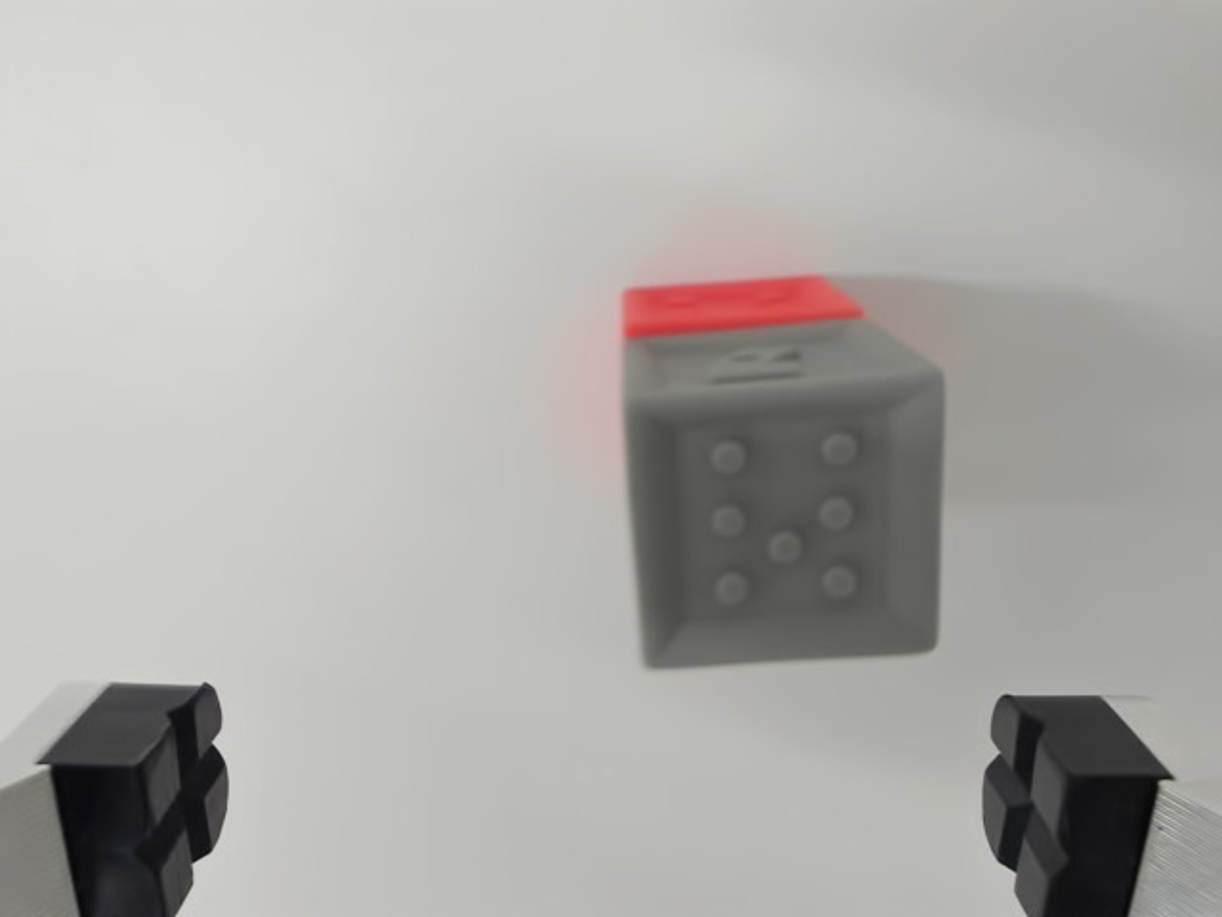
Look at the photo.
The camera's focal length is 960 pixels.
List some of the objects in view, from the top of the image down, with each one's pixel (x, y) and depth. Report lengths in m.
red block: [806, 298]; 0.231 m
gray cube block: [785, 480]; 0.173 m

